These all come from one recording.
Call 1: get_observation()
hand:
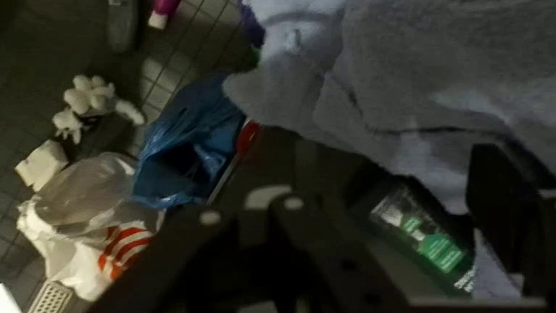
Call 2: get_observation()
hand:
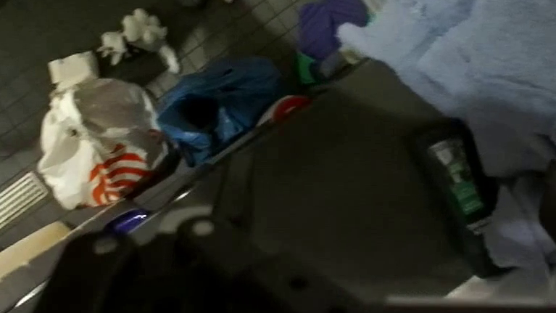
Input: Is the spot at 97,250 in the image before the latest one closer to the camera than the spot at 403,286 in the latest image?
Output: No
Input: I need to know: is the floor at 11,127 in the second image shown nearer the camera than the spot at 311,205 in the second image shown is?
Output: No
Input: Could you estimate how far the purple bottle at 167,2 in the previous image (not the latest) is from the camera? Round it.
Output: 1.2 m
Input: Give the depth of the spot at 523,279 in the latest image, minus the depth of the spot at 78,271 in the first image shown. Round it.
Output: -0.8 m
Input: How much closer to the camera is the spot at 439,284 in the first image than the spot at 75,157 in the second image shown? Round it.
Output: 0.9 m
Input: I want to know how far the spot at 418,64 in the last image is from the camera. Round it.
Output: 0.4 m
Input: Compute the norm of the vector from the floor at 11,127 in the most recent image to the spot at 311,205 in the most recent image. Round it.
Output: 1.2 m
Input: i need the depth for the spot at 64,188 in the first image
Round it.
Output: 1.1 m
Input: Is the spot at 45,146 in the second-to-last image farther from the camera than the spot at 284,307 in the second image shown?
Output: Yes
